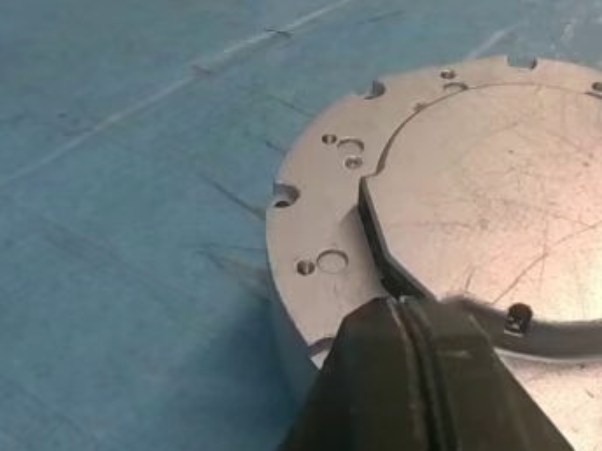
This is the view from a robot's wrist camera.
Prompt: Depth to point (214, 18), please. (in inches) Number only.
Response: 9.6

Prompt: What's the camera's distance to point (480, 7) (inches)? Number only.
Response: 10.5

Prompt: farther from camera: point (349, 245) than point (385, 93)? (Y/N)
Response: N

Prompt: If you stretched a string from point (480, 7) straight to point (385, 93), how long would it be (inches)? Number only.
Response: 5.4

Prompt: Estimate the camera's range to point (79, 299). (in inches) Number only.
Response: 5.9

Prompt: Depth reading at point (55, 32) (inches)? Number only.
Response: 9.1

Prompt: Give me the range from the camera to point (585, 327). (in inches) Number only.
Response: 4.1

